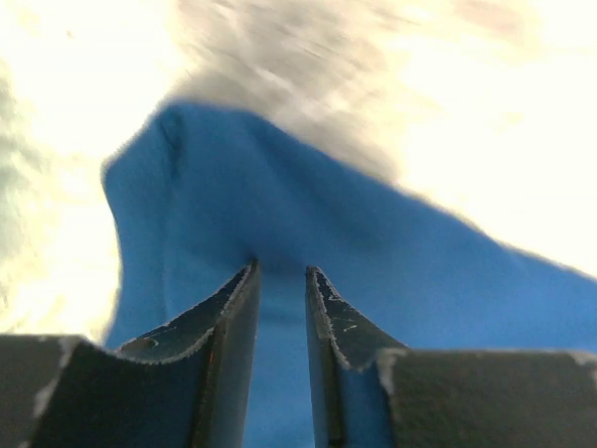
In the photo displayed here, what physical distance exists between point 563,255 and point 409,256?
0.315 ft

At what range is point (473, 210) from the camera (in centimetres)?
18.0

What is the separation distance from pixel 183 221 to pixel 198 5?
0.246 ft

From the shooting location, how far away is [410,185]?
16.5cm

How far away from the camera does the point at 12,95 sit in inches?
4.62

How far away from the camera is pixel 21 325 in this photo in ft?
0.532

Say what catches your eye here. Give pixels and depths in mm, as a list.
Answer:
- blue cloth (379, 264): 179 mm

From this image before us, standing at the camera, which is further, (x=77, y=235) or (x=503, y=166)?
(x=503, y=166)

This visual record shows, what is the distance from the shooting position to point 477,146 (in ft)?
0.530

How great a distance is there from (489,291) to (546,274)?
34 mm

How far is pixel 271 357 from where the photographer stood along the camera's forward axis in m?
0.197

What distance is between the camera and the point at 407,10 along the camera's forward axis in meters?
0.128

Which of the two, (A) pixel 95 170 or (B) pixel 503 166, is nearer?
(A) pixel 95 170

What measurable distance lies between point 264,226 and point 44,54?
0.090 metres

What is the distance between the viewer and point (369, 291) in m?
0.186

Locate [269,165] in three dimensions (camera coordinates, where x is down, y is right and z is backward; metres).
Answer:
(-0.021, -0.011, -0.146)

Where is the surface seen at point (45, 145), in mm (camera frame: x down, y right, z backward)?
(-26, -82, -127)
